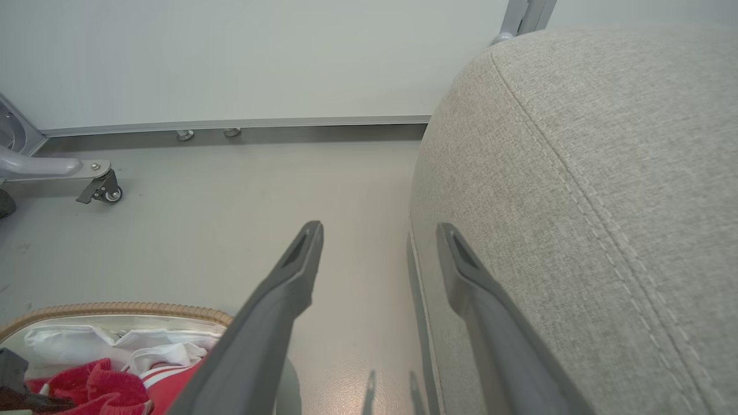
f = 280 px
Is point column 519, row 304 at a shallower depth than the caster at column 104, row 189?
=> Yep
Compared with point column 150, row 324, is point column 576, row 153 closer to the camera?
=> Yep
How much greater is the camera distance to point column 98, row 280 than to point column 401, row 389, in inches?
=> Approx. 3.8 inches
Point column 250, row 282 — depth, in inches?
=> Approx. 17.9 inches
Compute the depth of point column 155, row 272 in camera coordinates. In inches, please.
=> Approx. 18.4 inches
